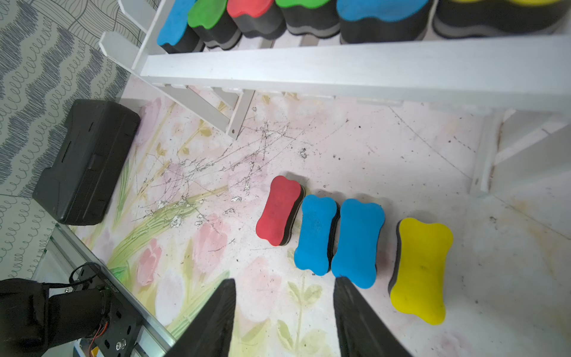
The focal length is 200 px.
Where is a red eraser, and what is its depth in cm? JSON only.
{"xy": [279, 212], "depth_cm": 22.6}
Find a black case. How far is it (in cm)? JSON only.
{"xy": [84, 161], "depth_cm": 37.2}
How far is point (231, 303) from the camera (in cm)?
9.2
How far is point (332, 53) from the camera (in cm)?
9.7
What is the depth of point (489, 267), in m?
0.157
